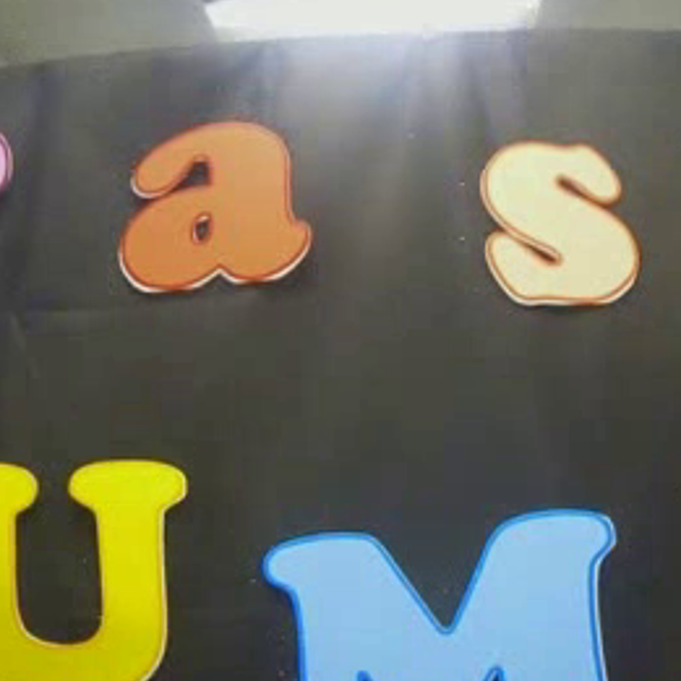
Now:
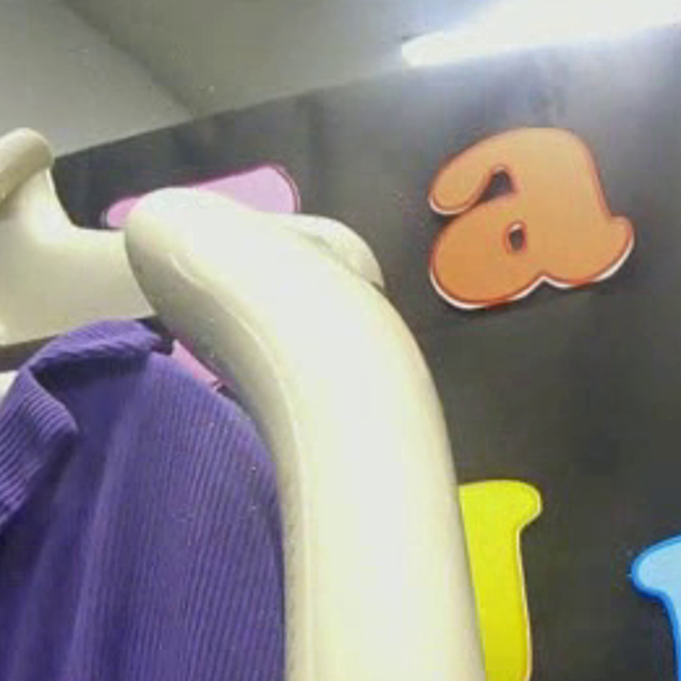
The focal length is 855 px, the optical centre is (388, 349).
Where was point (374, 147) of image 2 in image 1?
[91, 124]
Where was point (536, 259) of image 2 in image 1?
[215, 251]
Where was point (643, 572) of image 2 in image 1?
[274, 567]
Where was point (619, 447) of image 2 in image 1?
[266, 444]
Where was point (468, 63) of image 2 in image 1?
[200, 51]
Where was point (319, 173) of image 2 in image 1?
[36, 143]
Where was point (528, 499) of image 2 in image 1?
[174, 483]
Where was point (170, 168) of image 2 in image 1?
out of view
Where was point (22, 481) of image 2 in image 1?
out of view
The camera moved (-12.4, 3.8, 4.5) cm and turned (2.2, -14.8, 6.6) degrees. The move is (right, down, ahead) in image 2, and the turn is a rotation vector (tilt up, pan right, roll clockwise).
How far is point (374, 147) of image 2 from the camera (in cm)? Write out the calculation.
Same point in image 1: (91, 124)
Lens distortion: too large to triangulate
Depth ~ 107.7 cm
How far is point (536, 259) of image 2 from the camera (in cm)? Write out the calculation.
Same point in image 1: (215, 251)
Lens distortion: too large to triangulate
Depth ~ 94.5 cm
